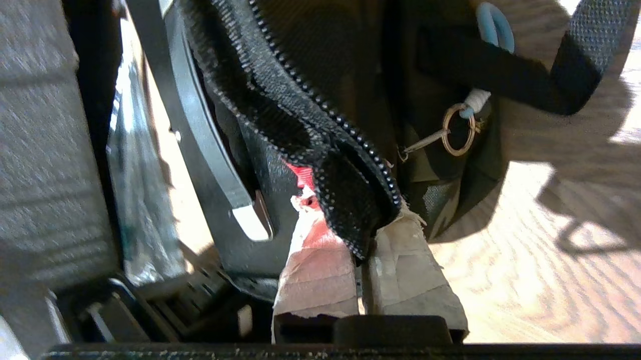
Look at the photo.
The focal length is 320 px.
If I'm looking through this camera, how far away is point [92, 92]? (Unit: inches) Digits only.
26.8
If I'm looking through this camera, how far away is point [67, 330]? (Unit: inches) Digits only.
14.2
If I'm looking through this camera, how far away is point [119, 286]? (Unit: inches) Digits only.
16.9
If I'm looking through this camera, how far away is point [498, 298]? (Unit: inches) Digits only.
10.9
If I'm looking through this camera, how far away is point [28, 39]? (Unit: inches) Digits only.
21.0
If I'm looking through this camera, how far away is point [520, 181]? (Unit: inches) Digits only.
9.3
